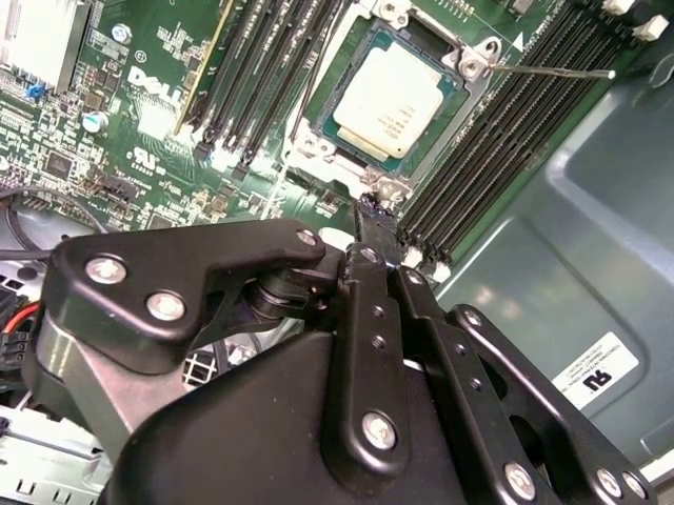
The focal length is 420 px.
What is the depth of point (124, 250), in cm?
7.6
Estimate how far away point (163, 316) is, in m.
0.067
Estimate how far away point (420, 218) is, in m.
0.237
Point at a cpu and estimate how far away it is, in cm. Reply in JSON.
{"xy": [392, 100], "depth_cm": 19.7}
